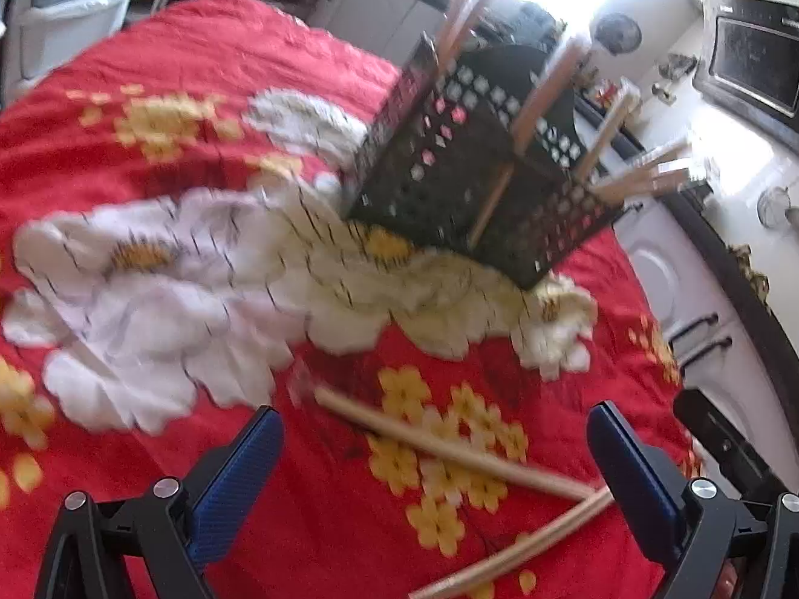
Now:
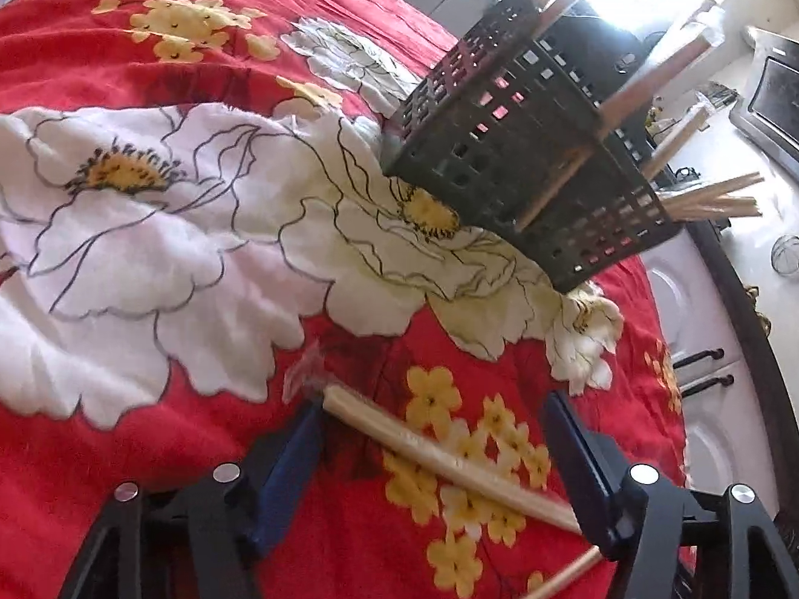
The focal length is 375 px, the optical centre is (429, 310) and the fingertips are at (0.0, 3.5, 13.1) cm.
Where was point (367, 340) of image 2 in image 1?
[344, 355]
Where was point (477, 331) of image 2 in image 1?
[441, 336]
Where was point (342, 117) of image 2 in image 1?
[301, 183]
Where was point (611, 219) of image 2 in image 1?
[552, 218]
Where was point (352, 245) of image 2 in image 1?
[324, 284]
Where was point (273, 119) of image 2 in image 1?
[247, 193]
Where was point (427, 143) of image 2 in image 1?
[374, 190]
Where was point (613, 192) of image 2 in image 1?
[545, 195]
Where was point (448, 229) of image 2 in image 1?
[404, 257]
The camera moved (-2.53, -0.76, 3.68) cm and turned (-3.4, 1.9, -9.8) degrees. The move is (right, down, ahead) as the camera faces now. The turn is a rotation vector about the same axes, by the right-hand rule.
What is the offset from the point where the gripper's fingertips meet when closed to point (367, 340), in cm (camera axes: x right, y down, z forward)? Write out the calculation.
Same point in image 1: (344, 355)
Lens distortion: too large to triangulate
Depth ≈ 13.2 cm
Right of the camera = (x − centre x) × depth / focal length = (367 − 429) × 13.2 / 375 = -2.2 cm
Down from the camera = (y − centre y) × depth / focal length = (340 − 310) × 13.2 / 375 = 1.1 cm
From the fingertips = (right, down, depth) − fingertips = (-2.2, 1.1, 13.2) − (0.0, 3.5, 13.1) = (-2.2, -2.4, 0.1) cm
Is that point where the fingertips would close? no
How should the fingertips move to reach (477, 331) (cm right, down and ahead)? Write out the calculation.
Same point in image 1: (441, 336)
Lens distortion: small
Corrected for the turn = (441, 336) rotated by (3.4, -1.9, 9.8) degrees = (426, 314)
Shift in x = 426 − 477 = -51 px
Pixels from centre = 426 − 429 = -3 px
Depth = (focal length × move right − pixels from centre × move ahead) / shift = (375 × (-2.53) − (-3) × 3.68) / (-51) = (-948.75 − (-11.04)) / (-51) = -937.71 / (-51) = 18.4 cm
Right of the camera = (x − centre x) × depth / focal length = (477 − 429) × 18.4 / 375 = 2.4 cm
Down from the camera = (y − centre y) × depth / focal length = (331 − 310) × 18.4 / 375 = 1.0 cm
From the fingertips = (right, down, depth) − fingertips = (2.4, 1.0, 18.4) − (0.0, 3.5, 13.1) = (2.4, -2.5, 5.3) cm
Is that point where the fingertips would close? no
